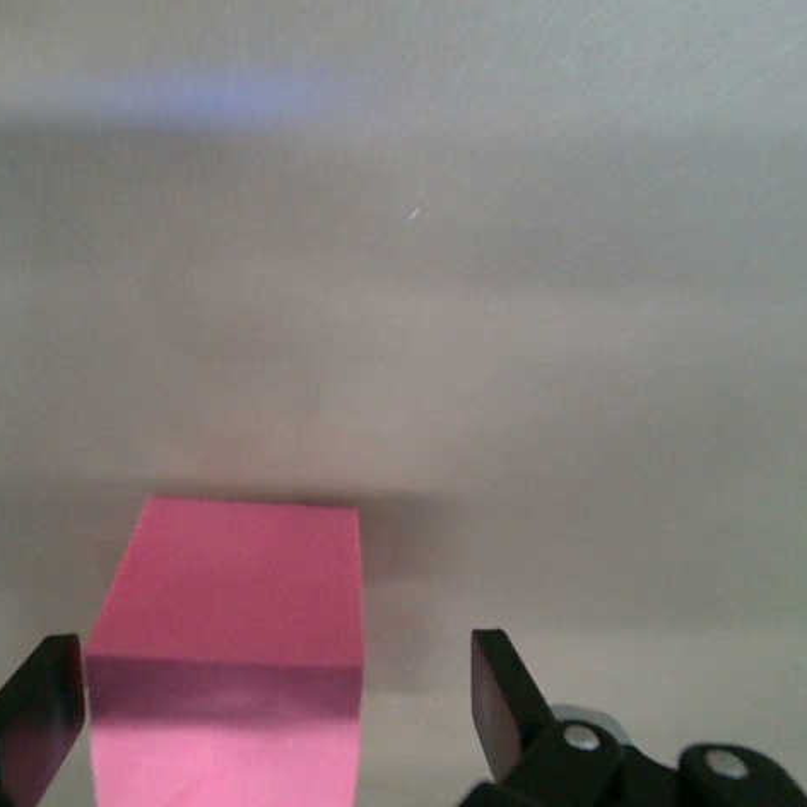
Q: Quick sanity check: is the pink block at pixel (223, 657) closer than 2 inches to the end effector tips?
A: Yes
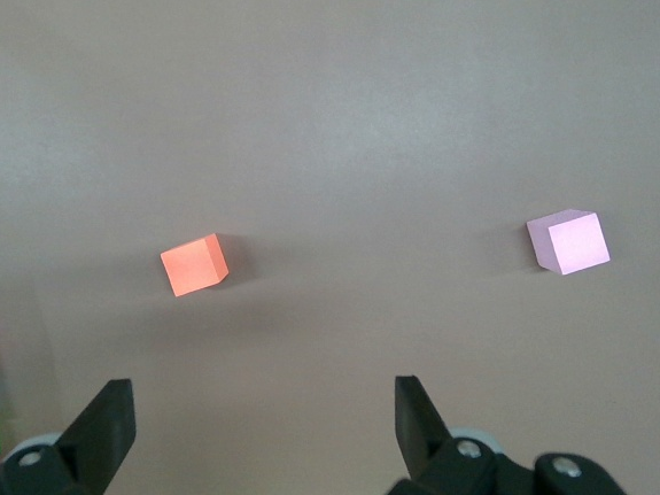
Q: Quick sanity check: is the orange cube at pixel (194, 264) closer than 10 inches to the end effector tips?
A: No
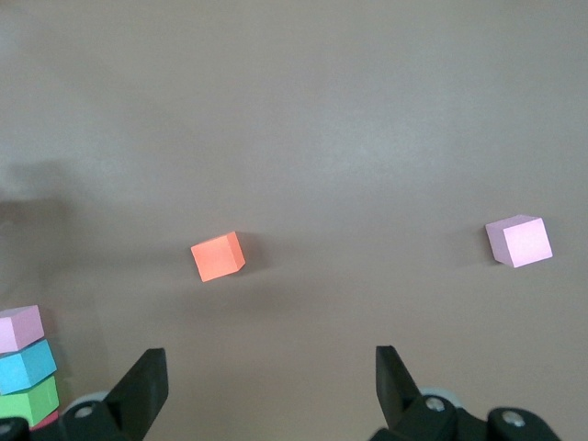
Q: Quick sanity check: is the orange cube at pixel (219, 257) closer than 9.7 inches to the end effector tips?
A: No
